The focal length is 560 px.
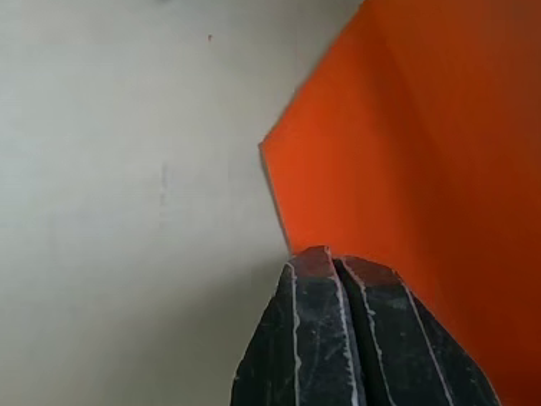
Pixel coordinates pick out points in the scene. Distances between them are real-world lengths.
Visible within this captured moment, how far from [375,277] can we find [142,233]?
0.145ft

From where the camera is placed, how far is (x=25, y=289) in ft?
0.326

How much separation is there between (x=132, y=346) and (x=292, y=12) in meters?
0.079

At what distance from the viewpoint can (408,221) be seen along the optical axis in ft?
0.361

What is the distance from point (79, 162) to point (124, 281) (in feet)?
0.086

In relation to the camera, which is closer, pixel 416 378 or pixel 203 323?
pixel 416 378

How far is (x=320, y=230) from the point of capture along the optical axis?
0.111 m

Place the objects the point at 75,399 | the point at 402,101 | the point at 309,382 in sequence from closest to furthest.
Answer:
the point at 309,382 → the point at 75,399 → the point at 402,101

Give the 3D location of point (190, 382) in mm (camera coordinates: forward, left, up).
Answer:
(92, 13, -29)

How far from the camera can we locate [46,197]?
0.107 metres

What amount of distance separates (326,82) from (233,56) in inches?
0.82

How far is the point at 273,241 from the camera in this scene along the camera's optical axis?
0.347 ft

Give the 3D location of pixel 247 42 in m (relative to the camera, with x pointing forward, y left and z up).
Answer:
(0.123, 0.005, 0.035)

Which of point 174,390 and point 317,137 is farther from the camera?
point 317,137

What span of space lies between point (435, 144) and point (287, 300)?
4.9 centimetres

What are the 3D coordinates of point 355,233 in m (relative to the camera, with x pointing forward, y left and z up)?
(0.112, -0.017, -0.006)

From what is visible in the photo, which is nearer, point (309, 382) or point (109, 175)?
point (309, 382)

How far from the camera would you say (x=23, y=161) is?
0.360 feet

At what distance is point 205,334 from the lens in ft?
0.314

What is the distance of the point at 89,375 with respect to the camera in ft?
0.305

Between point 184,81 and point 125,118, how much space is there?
1.5cm

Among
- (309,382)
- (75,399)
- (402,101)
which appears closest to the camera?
(309,382)

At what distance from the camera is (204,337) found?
0.096 meters
